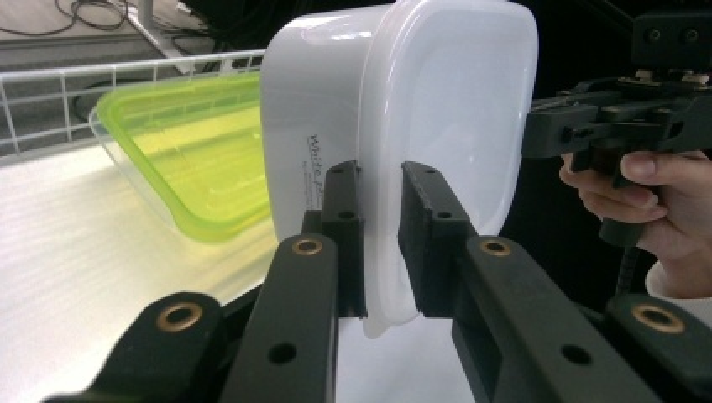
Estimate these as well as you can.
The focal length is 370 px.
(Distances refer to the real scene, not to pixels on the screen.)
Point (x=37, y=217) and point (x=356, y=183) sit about 19.6 centimetres from each other.
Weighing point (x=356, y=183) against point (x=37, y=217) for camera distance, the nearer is point (x=356, y=183).
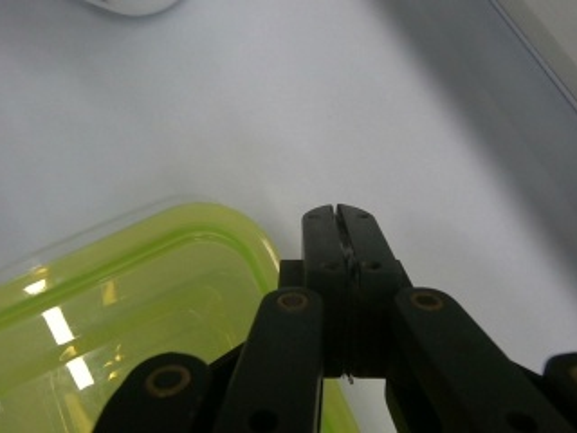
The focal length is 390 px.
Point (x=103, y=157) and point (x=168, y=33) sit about 6.0 centimetres from each other.
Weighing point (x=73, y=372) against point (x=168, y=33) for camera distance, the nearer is point (x=73, y=372).
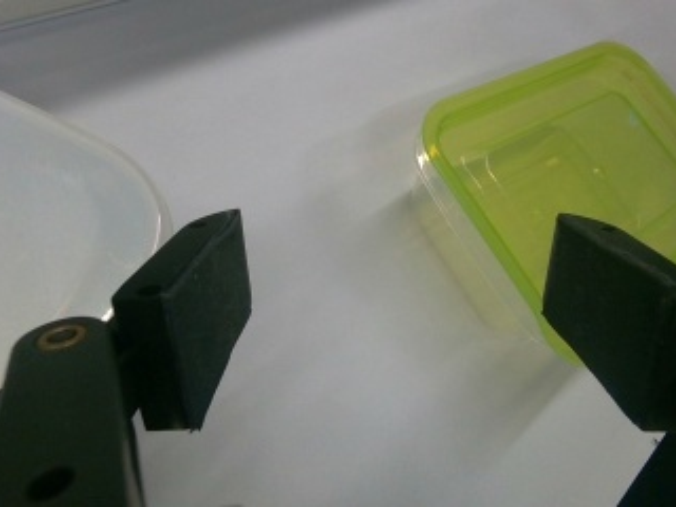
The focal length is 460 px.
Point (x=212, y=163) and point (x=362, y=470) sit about 13.6 centimetres from each other.
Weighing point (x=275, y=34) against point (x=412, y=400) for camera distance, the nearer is point (x=412, y=400).
